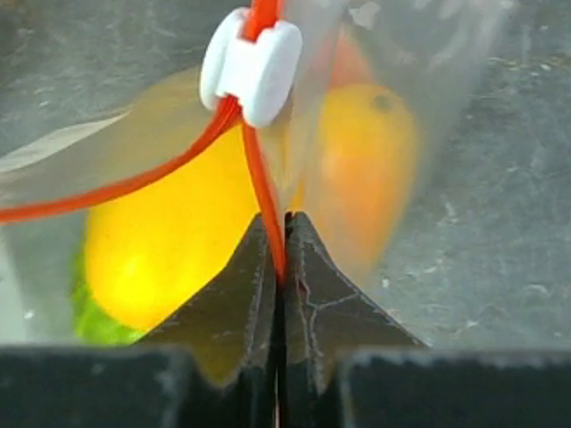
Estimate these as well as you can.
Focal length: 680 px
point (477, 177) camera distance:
38.4 cm
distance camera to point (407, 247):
39.0 cm
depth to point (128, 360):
3.5 cm
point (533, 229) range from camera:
38.6 cm
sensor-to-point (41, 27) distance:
38.7 cm
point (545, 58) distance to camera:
37.6 cm
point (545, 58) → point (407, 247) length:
13.2 cm
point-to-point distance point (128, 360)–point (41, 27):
39.4 cm
